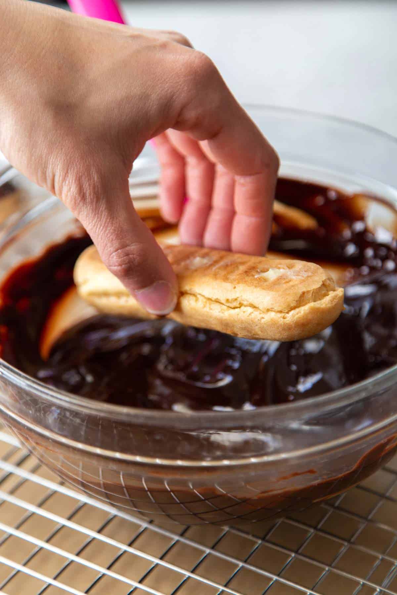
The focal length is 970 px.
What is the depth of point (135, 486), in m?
0.390
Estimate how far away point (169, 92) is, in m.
0.389
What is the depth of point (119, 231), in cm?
38.1
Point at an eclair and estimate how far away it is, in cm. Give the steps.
Location: (226, 292)
Endpoints: (73, 275), (340, 304)
Size in the image = sqrt((340 - 73)**2 + (304 - 275)**2) = 269 px
Physical size ~ 11.3 cm
Distance = focal length * physical size / size in the image = 970 * 11.3 / 269 = 40.7 cm
